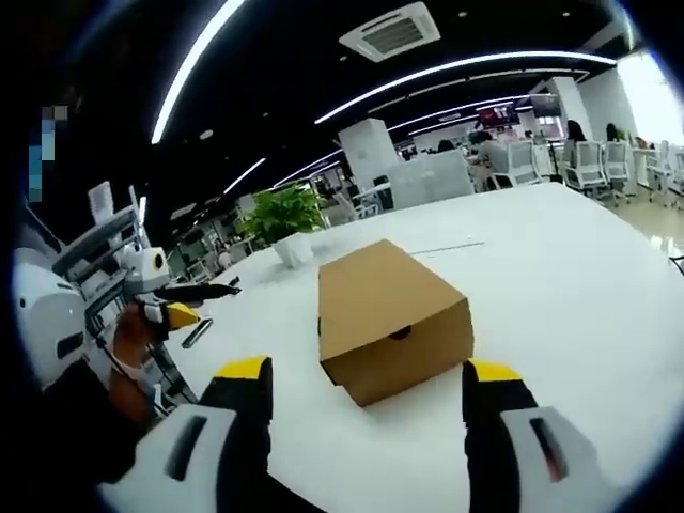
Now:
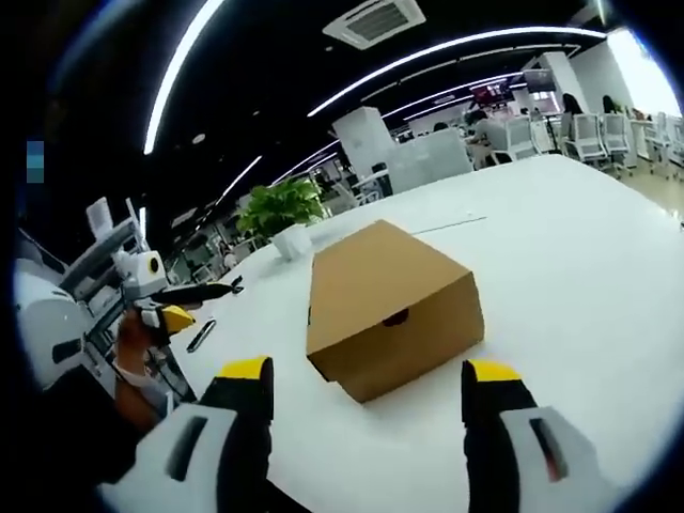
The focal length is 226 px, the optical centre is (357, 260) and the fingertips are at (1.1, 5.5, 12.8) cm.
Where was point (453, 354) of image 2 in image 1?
[447, 367]
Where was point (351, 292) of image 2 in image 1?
[358, 307]
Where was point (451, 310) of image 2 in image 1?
[447, 329]
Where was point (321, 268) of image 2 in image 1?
[327, 282]
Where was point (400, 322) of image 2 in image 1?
[403, 336]
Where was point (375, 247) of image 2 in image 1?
[378, 266]
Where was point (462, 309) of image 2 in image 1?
[456, 329]
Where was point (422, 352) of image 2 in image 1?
[420, 363]
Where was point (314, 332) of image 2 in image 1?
[326, 342]
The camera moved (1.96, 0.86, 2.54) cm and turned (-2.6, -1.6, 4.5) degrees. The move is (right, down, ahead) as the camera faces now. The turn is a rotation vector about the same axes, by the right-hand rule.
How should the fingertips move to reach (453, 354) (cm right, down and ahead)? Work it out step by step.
Match in image 1: (447, 367)
Lens distortion: too large to triangulate
Depth ~ 20.3 cm
Right of the camera ~ 9.9 cm
Down from the camera ~ 9.6 cm
Offset = (right, down, depth) - fingertips = (9.9, 9.6, 20.3) - (1.1, 5.5, 12.8) = (8.8, 4.1, 7.5) cm
Is that point where the fingertips would close? no
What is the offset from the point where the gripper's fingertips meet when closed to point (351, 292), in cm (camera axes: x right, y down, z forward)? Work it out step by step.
Match in image 1: (358, 307)
Lens distortion: small
Corrected for the turn = (358, 307) rotated by (2.6, 1.6, -4.5) degrees = (368, 296)
Shift in x = 368 - 351 = 17 px
Pixels from centre = 368 - 357 = 11 px
Depth = (focal length * move right - pixels from centre * move ahead) / shift = (226 * 1.96 - 11 * 2.54) / 17 = (442.96 - 27.94) / 17 = 415.02 / 17 = 24.4 cm
Right of the camera = (x - centre x) * depth / focal length = (351 - 357) * 24.4 / 226 = -0.6 cm
Down from the camera = (y - centre y) * depth / focal length = (292 - 260) * 24.4 / 226 = 3.5 cm
Offset = (right, down, depth) - fingertips = (-0.6, 3.5, 24.4) - (1.1, 5.5, 12.8) = (-1.7, -2.0, 11.6) cm
Is that point where the fingertips would close? no
